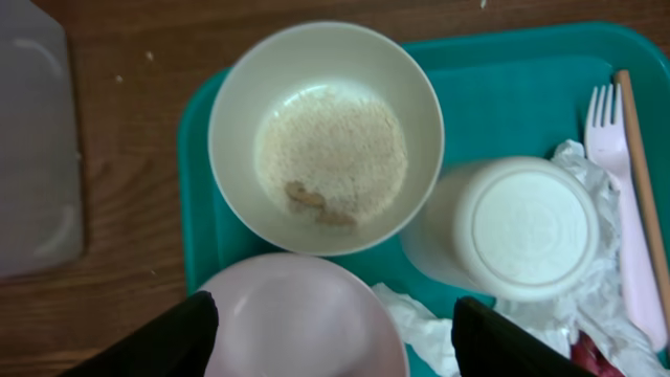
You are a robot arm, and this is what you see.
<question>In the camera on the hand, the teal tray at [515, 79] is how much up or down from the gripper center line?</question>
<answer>Up 4.0 cm</answer>
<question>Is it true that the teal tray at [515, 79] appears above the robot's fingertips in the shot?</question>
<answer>Yes</answer>
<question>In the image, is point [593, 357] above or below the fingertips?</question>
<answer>Below</answer>
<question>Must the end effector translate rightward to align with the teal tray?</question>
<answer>Yes</answer>
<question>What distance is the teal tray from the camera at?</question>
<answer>Approx. 21.6 cm</answer>
